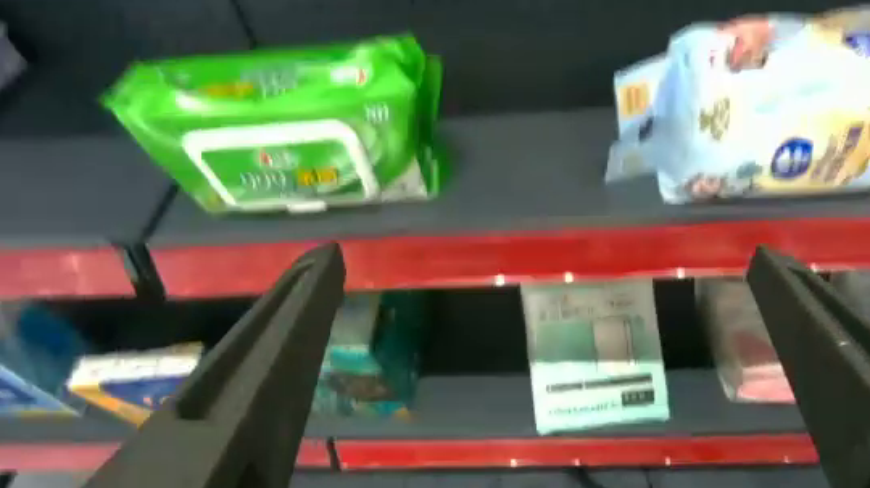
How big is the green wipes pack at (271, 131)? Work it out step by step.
Actual size ≈ 19.1 cm
Edge pixels: (142, 145), (435, 115)
Size in pixels = sqrt((435 - 142)^2 + (145 - 115)^2) = 295 px
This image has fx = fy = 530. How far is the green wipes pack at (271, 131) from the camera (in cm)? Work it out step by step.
Depth = focal length * actual size / size in pixels = 530 * 19.1 / 295 = 34.3 cm
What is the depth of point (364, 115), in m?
0.332
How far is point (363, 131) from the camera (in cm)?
34.0
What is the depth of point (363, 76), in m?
0.329
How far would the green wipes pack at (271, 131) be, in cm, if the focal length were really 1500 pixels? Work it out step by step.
Depth = focal length * actual size / size in pixels = 1500 * 19.1 / 295 = 97.1 cm
